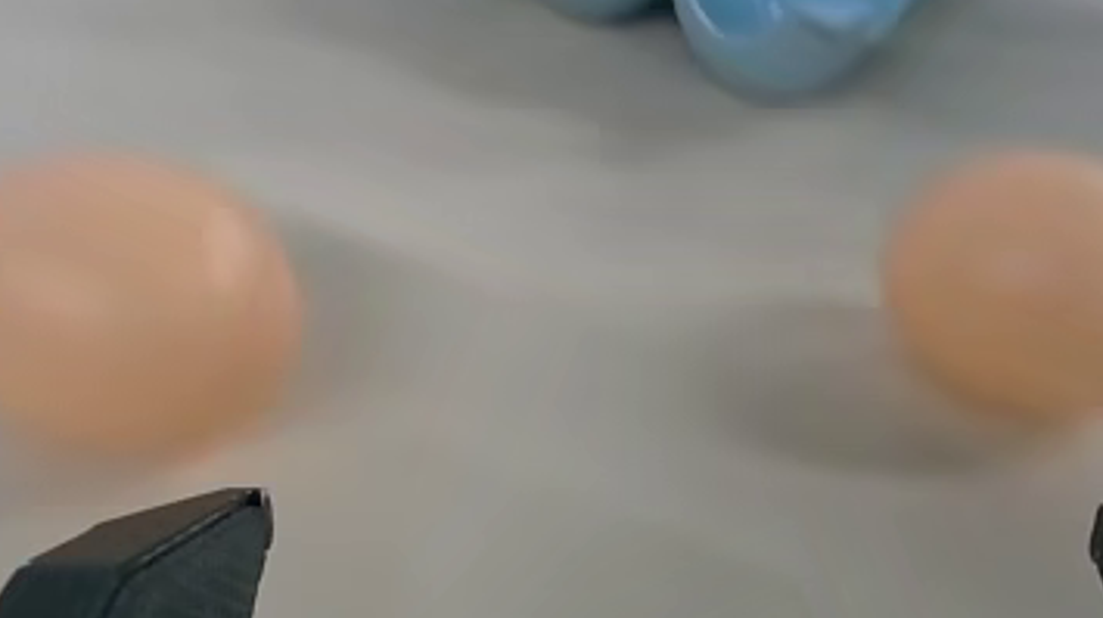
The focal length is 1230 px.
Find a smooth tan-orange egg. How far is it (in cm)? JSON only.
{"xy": [107, 299], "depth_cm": 14.3}
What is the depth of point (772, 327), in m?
0.196
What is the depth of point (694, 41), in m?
0.240
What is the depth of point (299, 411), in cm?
17.2
